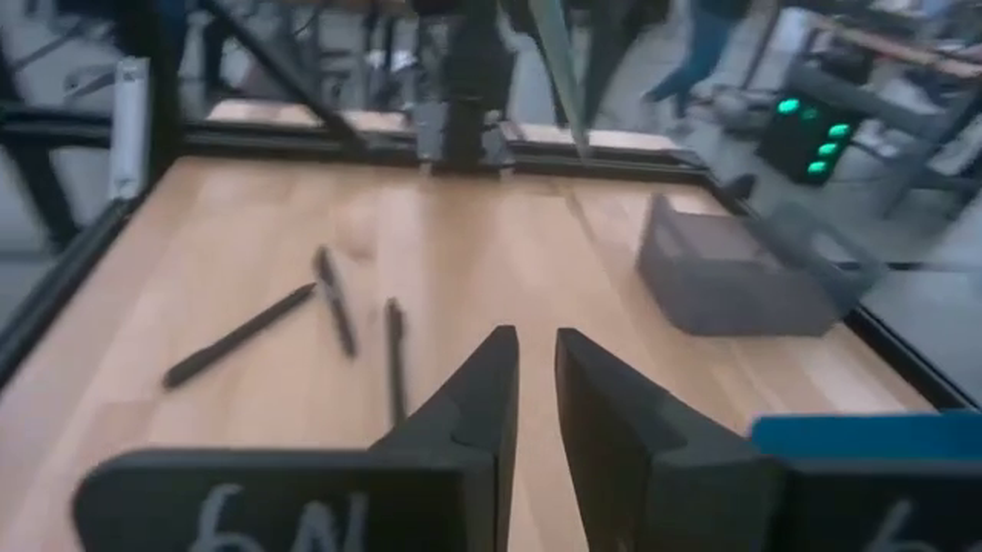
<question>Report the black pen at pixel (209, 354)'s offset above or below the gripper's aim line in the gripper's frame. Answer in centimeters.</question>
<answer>Down by 12.7 centimeters.</answer>
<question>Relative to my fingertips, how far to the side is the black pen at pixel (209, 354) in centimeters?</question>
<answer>Left by 21.6 centimeters.</answer>
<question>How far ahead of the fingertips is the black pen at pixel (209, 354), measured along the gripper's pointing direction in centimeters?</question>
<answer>22.1 centimeters.</answer>
